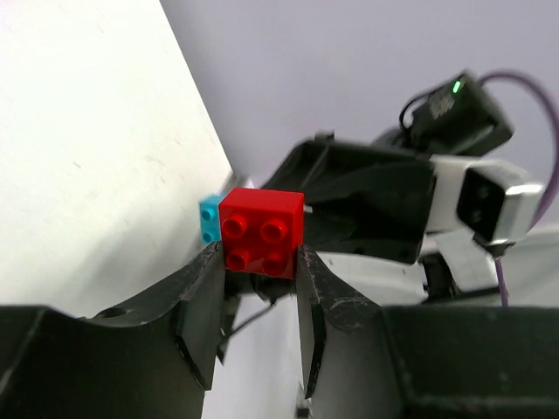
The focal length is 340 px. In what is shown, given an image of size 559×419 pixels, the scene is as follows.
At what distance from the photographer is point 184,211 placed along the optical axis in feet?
1.681

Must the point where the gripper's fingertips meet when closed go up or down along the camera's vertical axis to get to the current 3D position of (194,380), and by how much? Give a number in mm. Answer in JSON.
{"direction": "down", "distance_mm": 28}

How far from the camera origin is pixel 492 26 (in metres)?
0.563

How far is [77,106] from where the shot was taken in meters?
0.353

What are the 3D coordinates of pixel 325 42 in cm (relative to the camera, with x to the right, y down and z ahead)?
(9.4, -30.7, 61.3)

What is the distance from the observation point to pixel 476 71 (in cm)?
60.3

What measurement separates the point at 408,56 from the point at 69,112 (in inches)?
21.58

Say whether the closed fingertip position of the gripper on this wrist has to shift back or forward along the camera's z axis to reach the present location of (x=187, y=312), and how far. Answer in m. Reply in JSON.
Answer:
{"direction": "back", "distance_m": 0.066}

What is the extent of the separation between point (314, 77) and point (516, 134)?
39.9cm

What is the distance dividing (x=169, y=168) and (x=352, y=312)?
461mm

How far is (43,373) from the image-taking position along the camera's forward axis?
0.038m

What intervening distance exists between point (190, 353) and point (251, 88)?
25.50 inches

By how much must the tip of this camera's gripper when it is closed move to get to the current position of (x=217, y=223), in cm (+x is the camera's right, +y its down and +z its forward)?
(-3.2, -1.0, 7.8)

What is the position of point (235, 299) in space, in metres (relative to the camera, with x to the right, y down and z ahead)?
(-0.068, 0.157, 0.619)

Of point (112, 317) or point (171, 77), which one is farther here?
point (171, 77)

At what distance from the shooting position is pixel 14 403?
3.4 centimetres

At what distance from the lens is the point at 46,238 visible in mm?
294

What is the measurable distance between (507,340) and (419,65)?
0.690 meters

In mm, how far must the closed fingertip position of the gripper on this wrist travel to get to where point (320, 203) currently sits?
146

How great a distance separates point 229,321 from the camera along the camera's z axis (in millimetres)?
583

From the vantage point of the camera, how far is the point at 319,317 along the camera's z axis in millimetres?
74

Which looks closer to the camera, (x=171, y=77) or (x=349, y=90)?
(x=171, y=77)

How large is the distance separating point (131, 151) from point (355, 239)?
30.5 centimetres

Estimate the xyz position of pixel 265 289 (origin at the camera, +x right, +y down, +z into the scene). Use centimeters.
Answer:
(-1.2, 11.4, 51.1)

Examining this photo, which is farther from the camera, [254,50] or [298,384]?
[298,384]

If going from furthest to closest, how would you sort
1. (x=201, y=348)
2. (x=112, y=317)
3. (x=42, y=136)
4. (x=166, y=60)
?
1. (x=166, y=60)
2. (x=42, y=136)
3. (x=201, y=348)
4. (x=112, y=317)

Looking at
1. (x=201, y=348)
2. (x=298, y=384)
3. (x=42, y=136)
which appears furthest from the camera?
(x=298, y=384)
